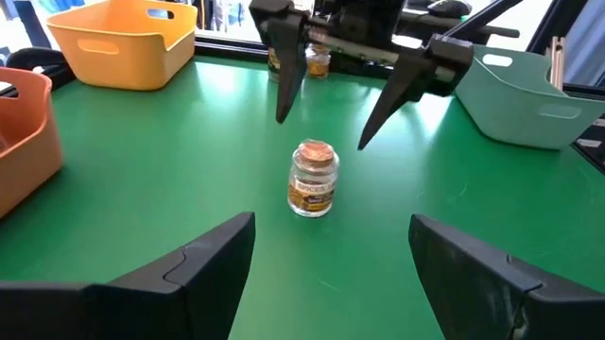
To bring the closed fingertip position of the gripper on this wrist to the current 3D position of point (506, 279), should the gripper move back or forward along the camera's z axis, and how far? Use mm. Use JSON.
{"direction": "back", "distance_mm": 48}

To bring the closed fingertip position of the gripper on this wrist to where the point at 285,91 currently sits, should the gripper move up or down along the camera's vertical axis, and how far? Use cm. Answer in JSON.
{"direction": "up", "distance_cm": 8.5}

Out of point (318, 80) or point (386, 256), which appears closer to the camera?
point (386, 256)

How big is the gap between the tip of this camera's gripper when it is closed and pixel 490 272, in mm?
53

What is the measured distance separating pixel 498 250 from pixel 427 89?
0.191 m

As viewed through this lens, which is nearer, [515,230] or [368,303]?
[368,303]

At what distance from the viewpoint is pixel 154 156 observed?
310 millimetres

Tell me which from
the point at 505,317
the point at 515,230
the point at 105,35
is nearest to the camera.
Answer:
the point at 505,317

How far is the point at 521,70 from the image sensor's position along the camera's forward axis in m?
0.507

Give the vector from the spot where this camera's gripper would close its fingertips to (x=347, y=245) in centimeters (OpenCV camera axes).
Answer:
(2.4, 3.8, 13.7)

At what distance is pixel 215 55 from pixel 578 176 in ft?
1.877

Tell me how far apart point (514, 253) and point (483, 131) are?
0.216 meters

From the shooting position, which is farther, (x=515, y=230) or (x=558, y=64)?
(x=558, y=64)

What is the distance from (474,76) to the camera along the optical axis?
447 millimetres

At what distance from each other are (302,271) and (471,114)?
37.4 cm

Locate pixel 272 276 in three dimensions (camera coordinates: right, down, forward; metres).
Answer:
(-0.023, 0.073, 0.217)

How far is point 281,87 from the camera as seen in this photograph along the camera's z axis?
244mm

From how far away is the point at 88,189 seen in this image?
0.263 meters

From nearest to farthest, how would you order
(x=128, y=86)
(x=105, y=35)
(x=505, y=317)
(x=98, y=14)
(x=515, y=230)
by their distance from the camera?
(x=505, y=317) → (x=515, y=230) → (x=105, y=35) → (x=128, y=86) → (x=98, y=14)

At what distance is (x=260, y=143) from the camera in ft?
1.142

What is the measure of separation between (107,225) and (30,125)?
0.425ft

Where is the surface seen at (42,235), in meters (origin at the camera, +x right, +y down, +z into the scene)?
(-0.193, 0.045, 0.222)

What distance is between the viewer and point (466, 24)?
510mm

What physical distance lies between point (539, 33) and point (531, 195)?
0.345m

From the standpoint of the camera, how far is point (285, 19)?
23.6 cm

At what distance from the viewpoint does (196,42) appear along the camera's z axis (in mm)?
560

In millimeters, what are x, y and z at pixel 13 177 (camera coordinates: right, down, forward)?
(-214, 2, 222)
